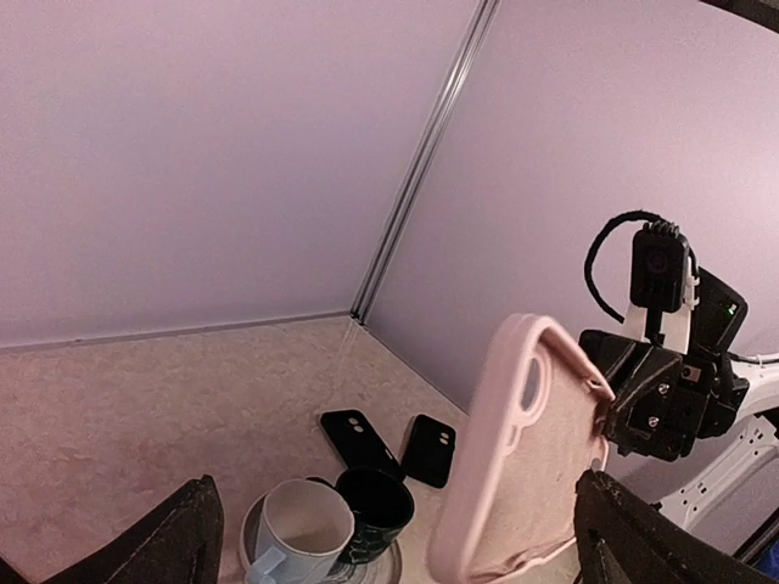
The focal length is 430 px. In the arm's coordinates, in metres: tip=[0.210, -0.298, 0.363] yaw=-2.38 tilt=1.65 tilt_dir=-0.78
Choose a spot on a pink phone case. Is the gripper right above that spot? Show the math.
Pink phone case: pixel (531, 438)
Spot straight below the gripper: below the image
Error right in the image ≈ 0.039 m
Error up in the image ≈ 0.026 m
Image right, in the arm's axes = (cos(yaw), sin(yaw)) = (cos(-2.38), sin(-2.38)) = (-0.724, -0.690)
Image up, in the arm's axes = (-sin(yaw), cos(yaw)) = (0.690, -0.724)
Move = error right × image right + error up × image up = 0.039 × (-0.724, -0.690) + 0.026 × (0.690, -0.724) = (-0.010, -0.046) m
Goal = tip + move = (0.210, -0.298) + (-0.010, -0.046) = (0.200, -0.344) m
Distance to move = √((-0.010)² + (-0.046)²) = 0.047 m
Lined up (within 0.02 m)? 0.047 ≥ 0.02, so no
